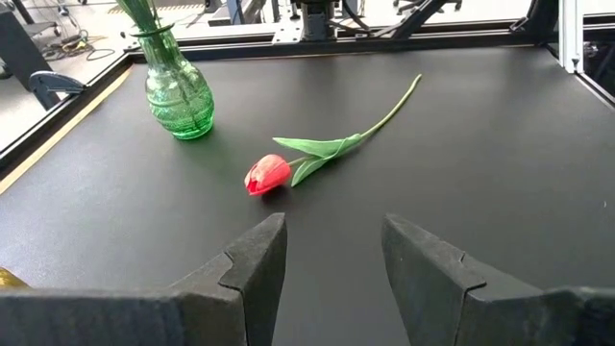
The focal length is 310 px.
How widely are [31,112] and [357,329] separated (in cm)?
311.0

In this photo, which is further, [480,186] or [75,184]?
[75,184]

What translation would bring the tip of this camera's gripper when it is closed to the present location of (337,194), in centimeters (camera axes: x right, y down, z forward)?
(1.7, -0.1, 19.4)

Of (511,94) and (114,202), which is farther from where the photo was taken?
(511,94)

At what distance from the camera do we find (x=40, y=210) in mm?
326

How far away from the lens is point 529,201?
27.8 centimetres

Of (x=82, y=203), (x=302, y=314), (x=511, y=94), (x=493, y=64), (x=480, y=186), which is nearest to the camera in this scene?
(x=302, y=314)

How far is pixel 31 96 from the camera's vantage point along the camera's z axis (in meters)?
2.56

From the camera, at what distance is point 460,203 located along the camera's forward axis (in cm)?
28.3

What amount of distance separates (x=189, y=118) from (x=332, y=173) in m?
0.18

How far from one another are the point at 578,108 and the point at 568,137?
7.0 centimetres

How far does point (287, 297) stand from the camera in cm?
23.4

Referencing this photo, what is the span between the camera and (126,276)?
258 mm

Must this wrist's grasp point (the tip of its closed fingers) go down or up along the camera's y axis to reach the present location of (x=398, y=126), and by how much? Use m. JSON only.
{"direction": "up", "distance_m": 0.079}

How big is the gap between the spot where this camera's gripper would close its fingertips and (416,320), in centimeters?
3.9

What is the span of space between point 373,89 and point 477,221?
242 millimetres

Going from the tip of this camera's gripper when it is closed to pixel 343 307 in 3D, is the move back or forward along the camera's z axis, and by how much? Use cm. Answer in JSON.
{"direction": "forward", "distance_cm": 11.5}

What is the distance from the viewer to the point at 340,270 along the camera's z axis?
24.6 centimetres

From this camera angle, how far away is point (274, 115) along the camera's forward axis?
41.5 centimetres

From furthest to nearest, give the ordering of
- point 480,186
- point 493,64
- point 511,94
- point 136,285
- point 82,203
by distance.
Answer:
point 493,64 → point 511,94 → point 82,203 → point 480,186 → point 136,285

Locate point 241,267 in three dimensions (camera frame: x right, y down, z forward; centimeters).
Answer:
(-1.5, 2.0, 6.7)

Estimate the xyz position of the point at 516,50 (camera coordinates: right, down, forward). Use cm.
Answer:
(33.0, -20.0, 49.2)

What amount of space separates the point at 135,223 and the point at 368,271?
224mm

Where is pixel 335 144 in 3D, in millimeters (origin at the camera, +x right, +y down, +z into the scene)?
(28, -33, 333)

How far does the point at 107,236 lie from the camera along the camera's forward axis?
0.29 metres

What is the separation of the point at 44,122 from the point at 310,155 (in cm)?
38.9
